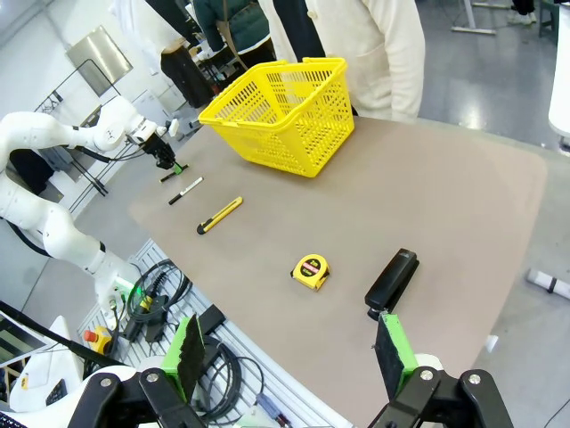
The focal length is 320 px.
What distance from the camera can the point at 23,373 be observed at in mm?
983

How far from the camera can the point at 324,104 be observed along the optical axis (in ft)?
2.16

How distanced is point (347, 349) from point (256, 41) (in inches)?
81.20

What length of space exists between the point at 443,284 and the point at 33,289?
5030mm

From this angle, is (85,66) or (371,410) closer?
(371,410)

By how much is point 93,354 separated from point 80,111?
13.250 ft

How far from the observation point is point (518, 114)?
1674mm

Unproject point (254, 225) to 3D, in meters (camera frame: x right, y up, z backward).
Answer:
(-0.070, -0.009, -0.746)

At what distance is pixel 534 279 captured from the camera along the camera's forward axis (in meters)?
1.03

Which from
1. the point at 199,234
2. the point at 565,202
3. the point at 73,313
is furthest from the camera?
the point at 73,313

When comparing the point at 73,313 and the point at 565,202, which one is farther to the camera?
the point at 73,313

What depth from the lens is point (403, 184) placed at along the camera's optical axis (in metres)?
0.62

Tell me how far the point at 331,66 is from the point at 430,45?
106.17 inches

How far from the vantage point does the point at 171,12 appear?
208.7cm

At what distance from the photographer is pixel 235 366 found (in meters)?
0.69

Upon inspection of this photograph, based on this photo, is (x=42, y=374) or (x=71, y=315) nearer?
(x=42, y=374)

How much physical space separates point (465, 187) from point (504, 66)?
2.40m

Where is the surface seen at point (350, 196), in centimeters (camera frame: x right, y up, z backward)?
(13.7, 5.1, -66.3)

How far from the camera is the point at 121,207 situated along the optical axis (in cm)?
335.6

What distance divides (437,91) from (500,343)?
6.307 feet

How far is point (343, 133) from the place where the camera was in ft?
2.46

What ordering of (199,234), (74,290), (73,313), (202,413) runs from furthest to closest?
(74,290)
(73,313)
(199,234)
(202,413)

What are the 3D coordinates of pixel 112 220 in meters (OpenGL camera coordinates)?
(-1.911, 0.008, -3.254)
